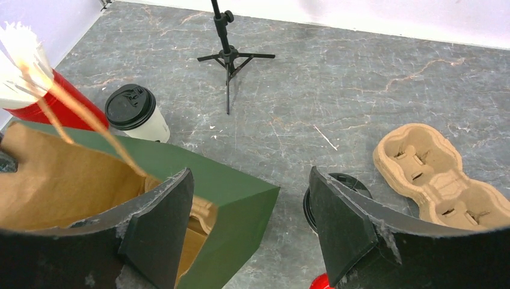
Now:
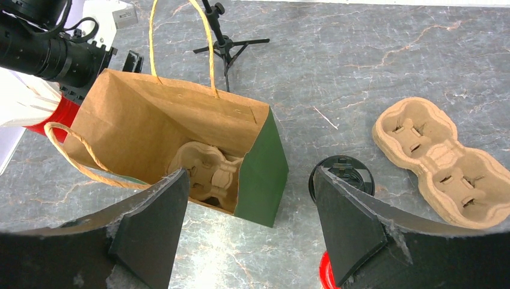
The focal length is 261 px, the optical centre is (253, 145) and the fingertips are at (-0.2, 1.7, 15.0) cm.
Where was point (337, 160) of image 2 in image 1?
[336, 176]
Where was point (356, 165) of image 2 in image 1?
[356, 185]
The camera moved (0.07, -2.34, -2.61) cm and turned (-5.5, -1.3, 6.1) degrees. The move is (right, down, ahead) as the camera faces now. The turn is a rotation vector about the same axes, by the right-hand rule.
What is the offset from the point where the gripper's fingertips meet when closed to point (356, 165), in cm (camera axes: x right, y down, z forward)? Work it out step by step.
Match in image 1: (356, 185)
Lens distortion: small
Corrected for the turn = (356, 185) rotated by (5.5, 1.3, -6.1) degrees = (364, 148)
Shift in y = 148 - 165 = -17 px
Pixels from centre = 148 - 145 = 3 px
Depth = (focal length * move down - pixels from centre * move ahead) / shift = (261 * (-2.34) - 3 * (-2.61)) / (-17) = (-610.74 - (-7.83)) / (-17) = -602.91 / (-17) = 35.5 cm
Right of the camera = (x - centre x) * depth / focal length = (356 - 253) * 35.5 / 261 = 14.0 cm
Down from the camera = (y - centre y) * depth / focal length = (165 - 145) * 35.5 / 261 = 2.7 cm
Offset = (right, down, depth) - fingertips = (14.0, 2.7, 35.5) - (-0.2, 1.7, 15.0) = (14.2, 1.0, 20.5) cm
Between the fingers? no
